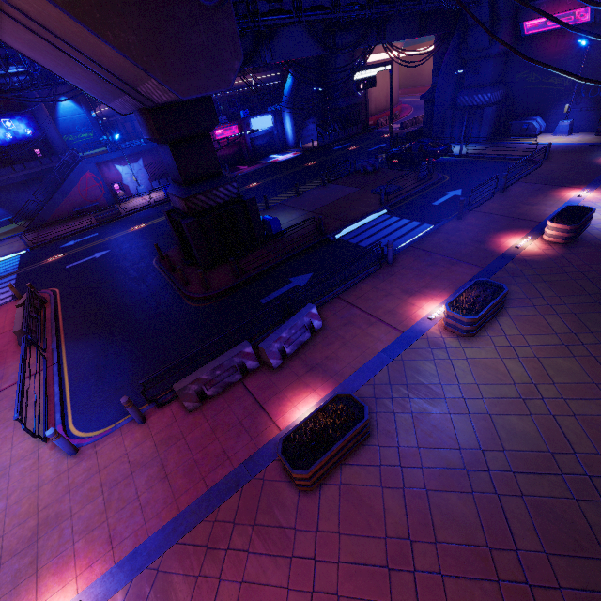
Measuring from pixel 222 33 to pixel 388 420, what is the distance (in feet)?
40.0

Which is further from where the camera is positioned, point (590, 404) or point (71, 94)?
point (71, 94)

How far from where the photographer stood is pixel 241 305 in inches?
518

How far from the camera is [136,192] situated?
33.8 m

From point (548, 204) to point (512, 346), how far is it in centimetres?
1120

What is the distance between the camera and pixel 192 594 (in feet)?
18.2

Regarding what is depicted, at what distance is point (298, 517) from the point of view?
245 inches

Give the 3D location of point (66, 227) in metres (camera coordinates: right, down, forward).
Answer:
(-22.06, -6.85, 28.30)

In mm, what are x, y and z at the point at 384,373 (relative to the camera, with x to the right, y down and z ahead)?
(2443, 2115, 8734)

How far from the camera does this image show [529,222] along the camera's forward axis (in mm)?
14227

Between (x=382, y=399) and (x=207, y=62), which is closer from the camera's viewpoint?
(x=382, y=399)

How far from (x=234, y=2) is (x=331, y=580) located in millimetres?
19664

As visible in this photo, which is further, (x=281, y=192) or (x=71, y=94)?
(x=71, y=94)

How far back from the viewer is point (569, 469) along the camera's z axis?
608 cm

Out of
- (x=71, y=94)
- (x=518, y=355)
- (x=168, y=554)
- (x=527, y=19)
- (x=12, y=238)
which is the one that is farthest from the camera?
(x=71, y=94)

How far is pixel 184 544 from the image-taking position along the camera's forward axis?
6199mm

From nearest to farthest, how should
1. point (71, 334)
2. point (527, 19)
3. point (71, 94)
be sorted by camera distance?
point (71, 334)
point (527, 19)
point (71, 94)

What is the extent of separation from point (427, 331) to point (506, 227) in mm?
8378

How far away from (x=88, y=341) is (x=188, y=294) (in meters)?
4.53

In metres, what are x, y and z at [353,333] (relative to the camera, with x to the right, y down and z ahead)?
(1.81, 1.14, 10.27)

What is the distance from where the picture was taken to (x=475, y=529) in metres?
5.58

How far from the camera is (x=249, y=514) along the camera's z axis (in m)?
6.43

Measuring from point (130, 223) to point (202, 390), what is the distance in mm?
23384
